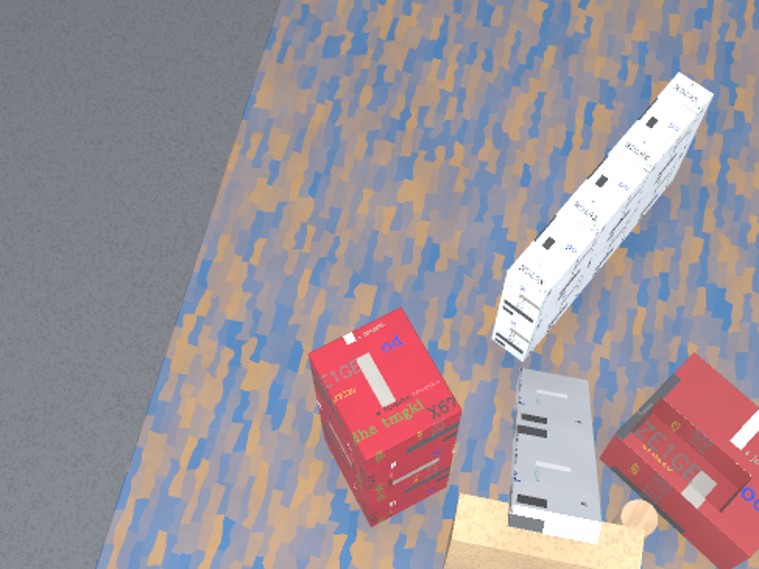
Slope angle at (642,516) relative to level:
0 degrees
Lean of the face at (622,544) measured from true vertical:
90 degrees
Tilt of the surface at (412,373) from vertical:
90 degrees
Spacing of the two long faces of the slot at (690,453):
4.1 centimetres
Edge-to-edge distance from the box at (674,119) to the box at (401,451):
10.4 centimetres
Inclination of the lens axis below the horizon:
66 degrees
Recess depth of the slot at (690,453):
3.9 centimetres
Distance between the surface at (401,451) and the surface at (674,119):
38.1 centimetres
